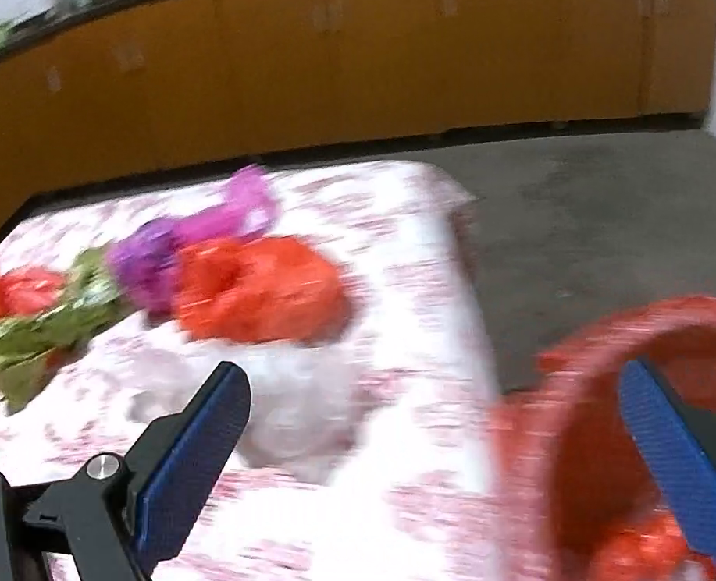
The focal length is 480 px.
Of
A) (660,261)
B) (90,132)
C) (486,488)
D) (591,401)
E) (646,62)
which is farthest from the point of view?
(90,132)

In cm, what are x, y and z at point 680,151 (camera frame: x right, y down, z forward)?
(119.9, -50.1, 145.4)

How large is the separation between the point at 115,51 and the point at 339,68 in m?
0.86

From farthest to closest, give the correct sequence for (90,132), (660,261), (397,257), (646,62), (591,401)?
(90,132) > (646,62) > (660,261) > (397,257) > (591,401)

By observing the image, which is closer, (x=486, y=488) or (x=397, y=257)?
(x=486, y=488)

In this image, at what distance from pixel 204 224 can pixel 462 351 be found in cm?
19.6

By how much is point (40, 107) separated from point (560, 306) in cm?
202.0

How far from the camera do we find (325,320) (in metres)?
0.29

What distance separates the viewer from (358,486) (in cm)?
21.9

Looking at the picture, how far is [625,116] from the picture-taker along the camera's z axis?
1.57 metres

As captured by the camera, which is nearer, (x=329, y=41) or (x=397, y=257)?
(x=397, y=257)

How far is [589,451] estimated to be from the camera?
24.5 cm

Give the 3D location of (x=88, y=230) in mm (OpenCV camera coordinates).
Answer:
(-310, -57, 484)

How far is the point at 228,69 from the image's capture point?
4.984 feet

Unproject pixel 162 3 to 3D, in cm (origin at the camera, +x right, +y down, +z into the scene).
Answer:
(-72.5, -95.3, 136.0)

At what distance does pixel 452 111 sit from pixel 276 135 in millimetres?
646

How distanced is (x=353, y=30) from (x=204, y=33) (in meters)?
0.53

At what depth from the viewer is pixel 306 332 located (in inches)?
11.47

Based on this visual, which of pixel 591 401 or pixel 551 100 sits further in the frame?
pixel 551 100

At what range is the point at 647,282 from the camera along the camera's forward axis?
3.201ft

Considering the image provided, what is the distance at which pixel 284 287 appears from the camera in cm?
28.0

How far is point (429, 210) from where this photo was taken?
1.389 feet

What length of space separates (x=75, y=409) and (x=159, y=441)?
25.5 cm
